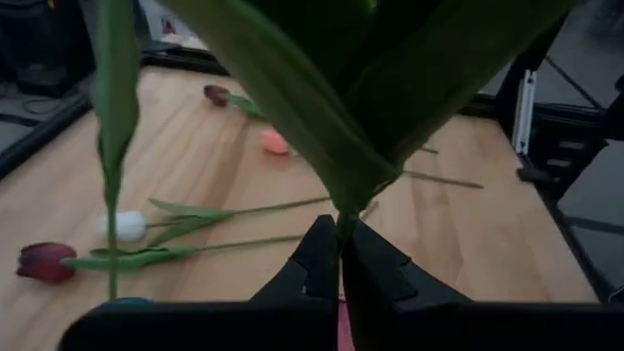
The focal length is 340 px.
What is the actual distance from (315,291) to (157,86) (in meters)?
0.673

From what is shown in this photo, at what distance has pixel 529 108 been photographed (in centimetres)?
60.9

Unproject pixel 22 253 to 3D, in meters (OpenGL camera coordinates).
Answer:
(-0.270, -0.073, -0.316)

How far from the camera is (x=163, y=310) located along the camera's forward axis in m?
0.034

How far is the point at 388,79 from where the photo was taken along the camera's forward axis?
76mm

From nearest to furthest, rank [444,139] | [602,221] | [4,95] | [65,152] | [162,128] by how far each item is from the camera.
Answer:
[65,152] < [162,128] < [444,139] < [602,221] < [4,95]

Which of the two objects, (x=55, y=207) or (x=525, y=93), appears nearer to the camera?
(x=55, y=207)

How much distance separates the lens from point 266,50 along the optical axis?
0.066 metres

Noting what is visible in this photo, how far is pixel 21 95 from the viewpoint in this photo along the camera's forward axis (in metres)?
2.013

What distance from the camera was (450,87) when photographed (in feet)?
0.240

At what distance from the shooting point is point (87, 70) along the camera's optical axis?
2.272 meters

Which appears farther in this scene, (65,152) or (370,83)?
(65,152)

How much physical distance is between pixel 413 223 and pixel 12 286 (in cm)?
43.6

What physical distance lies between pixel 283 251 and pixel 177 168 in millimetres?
201

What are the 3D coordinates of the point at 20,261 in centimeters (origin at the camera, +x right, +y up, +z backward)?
(-27.0, -8.0, -31.4)

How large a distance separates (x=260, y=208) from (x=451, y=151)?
0.346 metres

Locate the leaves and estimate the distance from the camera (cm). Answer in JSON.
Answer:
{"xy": [321, 107], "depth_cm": 7.3}

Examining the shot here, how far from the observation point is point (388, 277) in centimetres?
6.7
